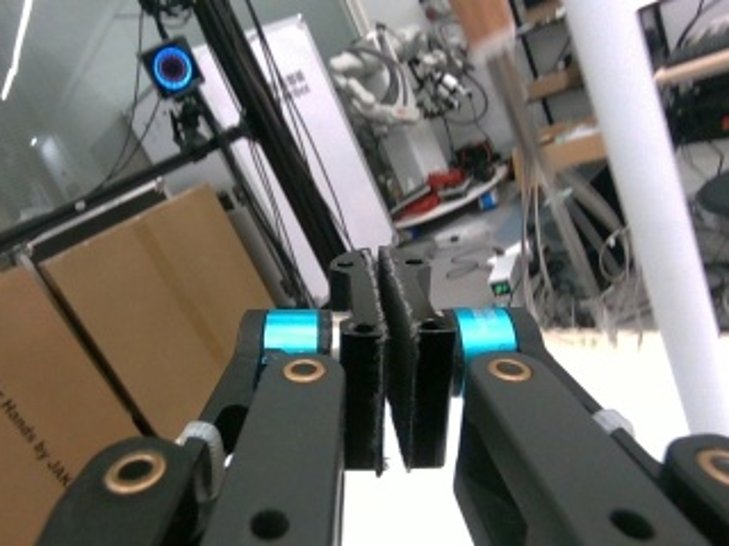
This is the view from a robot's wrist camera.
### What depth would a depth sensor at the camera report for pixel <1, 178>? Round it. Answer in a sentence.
The camera is separated from pixel <1, 178> by 227 cm.

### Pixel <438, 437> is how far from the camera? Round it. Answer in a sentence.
In camera coordinates, pixel <438, 437> has a depth of 9 cm.

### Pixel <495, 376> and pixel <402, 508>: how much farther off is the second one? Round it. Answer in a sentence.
From the camera, pixel <402, 508> is more distant than pixel <495, 376> by 33 cm.

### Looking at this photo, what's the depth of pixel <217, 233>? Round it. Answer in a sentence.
The estimated depth of pixel <217, 233> from the camera is 211 cm.

